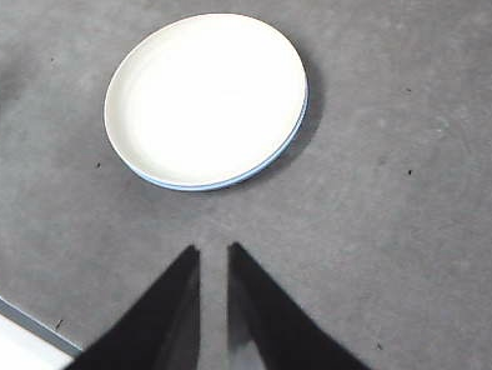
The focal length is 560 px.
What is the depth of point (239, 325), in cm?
10.2
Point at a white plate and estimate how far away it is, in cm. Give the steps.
Pixel: (205, 104)
Edge pixels: (105, 101), (305, 101)
Span in the image = 305 − 105 = 200 px
Actual span ≈ 20.2 cm
Depth = focal length × actual span / span in the image = 560 × 20.2 / 200 = 56.6 cm
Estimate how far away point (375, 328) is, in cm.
42.5
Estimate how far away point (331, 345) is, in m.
0.080
